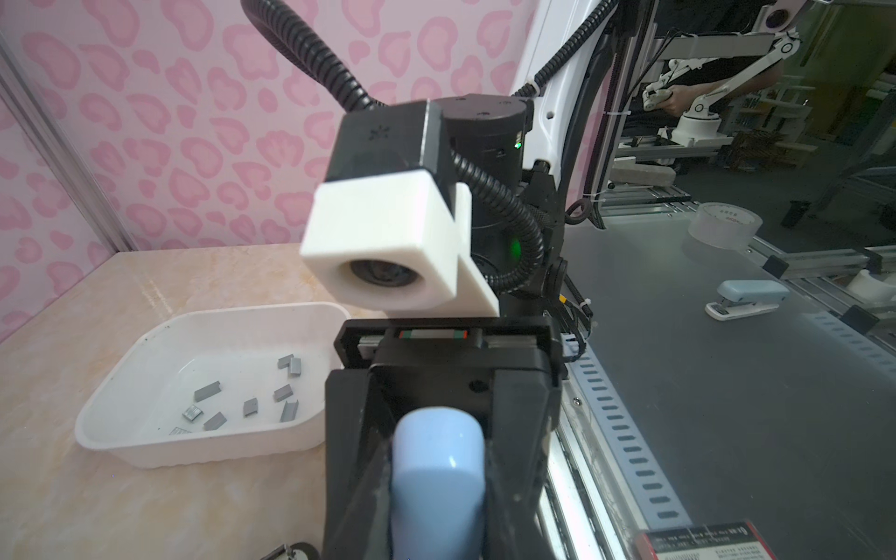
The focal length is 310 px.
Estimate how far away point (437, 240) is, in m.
0.073
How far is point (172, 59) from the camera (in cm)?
51.9
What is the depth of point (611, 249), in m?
0.604
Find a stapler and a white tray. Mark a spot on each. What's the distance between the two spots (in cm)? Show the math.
Stapler: at (751, 298), depth ≈ 44.0 cm
White tray: at (222, 345), depth ≈ 41.9 cm
Gap across the image ≈ 73.1 cm
Depth gap = 44.0 − 41.9 = 2.1 cm
Total distance = √(gap across the image² + depth gap²) = √(73.1² + 2.1²) = 73.1 cm
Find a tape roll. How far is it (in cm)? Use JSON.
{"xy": [723, 226], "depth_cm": 59.0}
